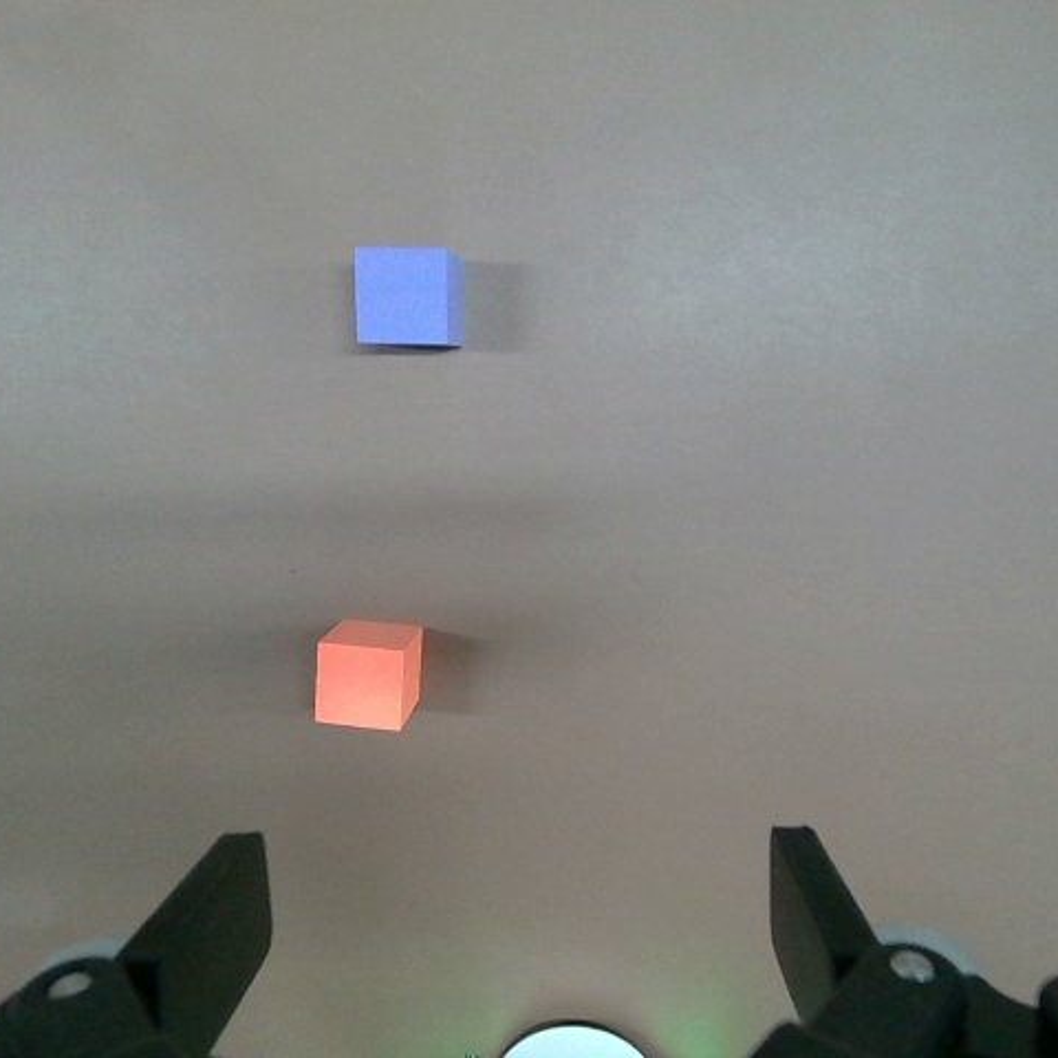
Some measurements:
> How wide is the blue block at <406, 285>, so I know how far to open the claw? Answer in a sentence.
The physical width of the blue block at <406, 285> comes out to 68 mm.
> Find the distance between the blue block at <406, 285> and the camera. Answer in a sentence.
From the lens, the blue block at <406, 285> is about 546 mm away.
